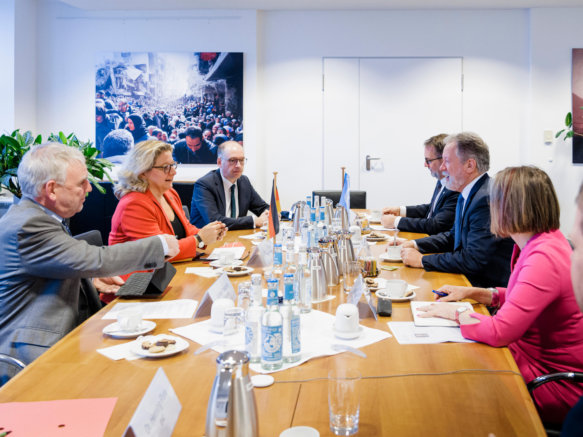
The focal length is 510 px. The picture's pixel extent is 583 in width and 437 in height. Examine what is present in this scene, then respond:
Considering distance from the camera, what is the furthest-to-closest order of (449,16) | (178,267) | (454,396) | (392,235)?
(449,16) > (392,235) > (178,267) > (454,396)

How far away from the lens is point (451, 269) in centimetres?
251

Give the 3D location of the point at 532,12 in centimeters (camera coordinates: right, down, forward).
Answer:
(293, -251, 622)

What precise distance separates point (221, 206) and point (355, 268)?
240 cm

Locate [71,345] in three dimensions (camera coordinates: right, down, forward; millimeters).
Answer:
(-678, 392, 1589)

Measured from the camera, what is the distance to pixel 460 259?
8.14ft

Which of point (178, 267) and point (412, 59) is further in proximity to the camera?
point (412, 59)

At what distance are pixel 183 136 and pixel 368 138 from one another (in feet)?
7.78

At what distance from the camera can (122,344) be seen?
1.59 meters

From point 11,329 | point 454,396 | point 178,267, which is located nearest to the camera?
point 454,396

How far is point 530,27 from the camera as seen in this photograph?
627 cm

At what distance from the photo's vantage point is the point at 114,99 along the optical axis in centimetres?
659

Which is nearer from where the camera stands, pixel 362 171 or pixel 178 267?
pixel 178 267

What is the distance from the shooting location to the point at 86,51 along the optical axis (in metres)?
6.62

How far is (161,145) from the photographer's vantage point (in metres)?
3.12

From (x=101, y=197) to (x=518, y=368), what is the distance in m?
5.44

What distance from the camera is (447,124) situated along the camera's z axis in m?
6.50

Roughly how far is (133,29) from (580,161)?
5.81m

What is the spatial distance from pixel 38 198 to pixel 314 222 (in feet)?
5.24

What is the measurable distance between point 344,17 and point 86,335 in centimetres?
576

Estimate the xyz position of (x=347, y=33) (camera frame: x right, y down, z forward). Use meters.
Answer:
(0.71, -2.33, 6.49)

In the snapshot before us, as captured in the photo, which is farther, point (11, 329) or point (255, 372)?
point (11, 329)

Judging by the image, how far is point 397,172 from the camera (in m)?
6.63
